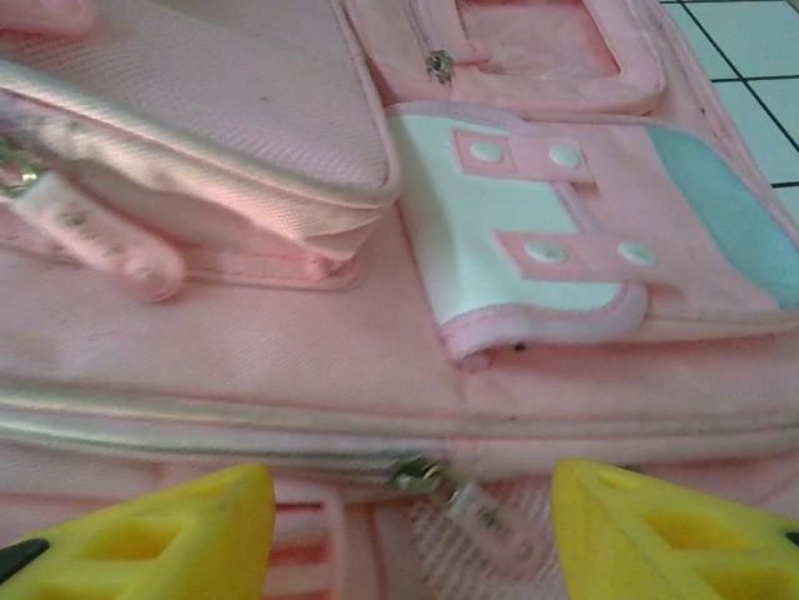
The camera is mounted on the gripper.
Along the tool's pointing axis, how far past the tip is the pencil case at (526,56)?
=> 20.1 cm
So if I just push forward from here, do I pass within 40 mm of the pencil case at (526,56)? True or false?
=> false
